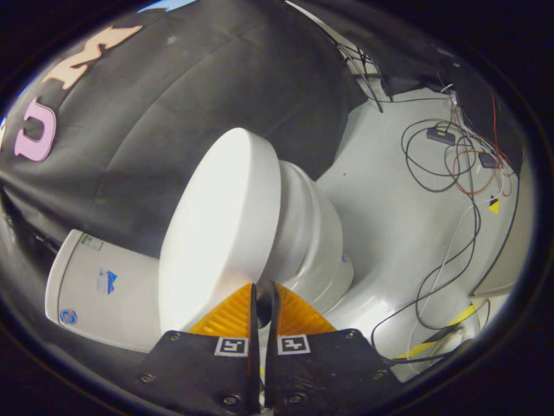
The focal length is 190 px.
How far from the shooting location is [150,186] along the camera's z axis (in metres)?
0.537

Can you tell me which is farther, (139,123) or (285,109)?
(285,109)

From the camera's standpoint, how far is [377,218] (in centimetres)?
48.0

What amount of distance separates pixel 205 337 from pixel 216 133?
583 millimetres

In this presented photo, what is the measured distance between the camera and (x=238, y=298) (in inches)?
4.38

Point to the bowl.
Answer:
(316, 242)

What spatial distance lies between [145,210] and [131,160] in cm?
22.4

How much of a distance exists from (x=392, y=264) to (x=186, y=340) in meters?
0.463

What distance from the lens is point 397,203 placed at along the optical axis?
45.5cm

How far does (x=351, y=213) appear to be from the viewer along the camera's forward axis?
551 millimetres

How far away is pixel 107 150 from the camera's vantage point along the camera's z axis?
1.303ft

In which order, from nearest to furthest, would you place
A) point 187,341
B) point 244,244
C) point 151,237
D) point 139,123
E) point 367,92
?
point 187,341
point 244,244
point 139,123
point 151,237
point 367,92

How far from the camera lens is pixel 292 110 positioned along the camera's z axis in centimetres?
55.6

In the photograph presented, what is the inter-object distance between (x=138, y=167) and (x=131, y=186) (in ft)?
0.278

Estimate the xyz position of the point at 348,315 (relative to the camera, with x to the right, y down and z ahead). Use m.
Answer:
(0.181, 0.296, 0.370)

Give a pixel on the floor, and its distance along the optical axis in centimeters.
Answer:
[396, 220], 43.3 centimeters

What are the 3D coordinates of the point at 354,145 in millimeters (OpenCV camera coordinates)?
(319, -295, 695)

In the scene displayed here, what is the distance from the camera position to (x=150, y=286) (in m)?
0.352

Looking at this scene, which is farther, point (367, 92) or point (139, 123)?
point (367, 92)
